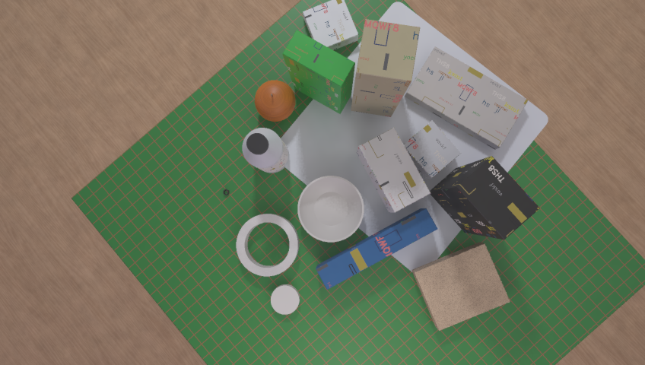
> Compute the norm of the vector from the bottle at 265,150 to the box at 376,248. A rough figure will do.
About 24 cm
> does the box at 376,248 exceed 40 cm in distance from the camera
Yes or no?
Yes
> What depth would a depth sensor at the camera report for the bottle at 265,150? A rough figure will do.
About 62 cm
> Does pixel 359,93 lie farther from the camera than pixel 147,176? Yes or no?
No
